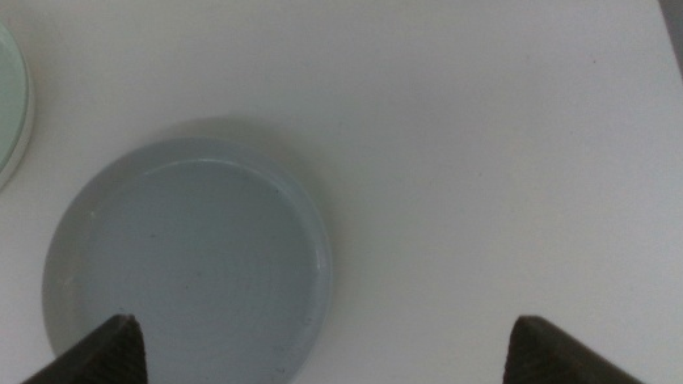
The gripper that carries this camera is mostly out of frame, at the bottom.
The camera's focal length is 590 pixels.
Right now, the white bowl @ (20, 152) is 362 mm from the gripper tips.
